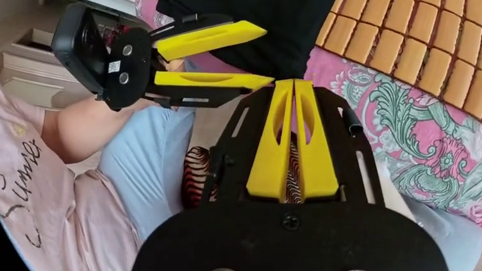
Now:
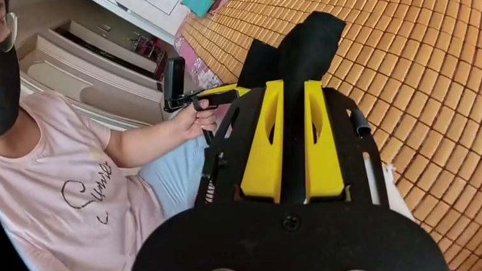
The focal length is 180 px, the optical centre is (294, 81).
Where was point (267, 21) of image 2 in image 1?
out of view
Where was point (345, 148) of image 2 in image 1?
on the gripper
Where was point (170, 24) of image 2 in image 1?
out of view
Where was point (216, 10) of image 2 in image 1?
out of view
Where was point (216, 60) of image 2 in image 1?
out of view
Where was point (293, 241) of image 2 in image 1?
on the gripper
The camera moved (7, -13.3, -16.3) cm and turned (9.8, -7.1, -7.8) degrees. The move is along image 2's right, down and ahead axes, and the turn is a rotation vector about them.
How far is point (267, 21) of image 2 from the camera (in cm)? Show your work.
In image 1: out of view, so can't triangulate
Depth by eye: about 54.8 cm
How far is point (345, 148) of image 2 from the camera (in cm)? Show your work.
In image 1: it moves with the camera, so can't triangulate
Depth by eye: about 7.3 cm
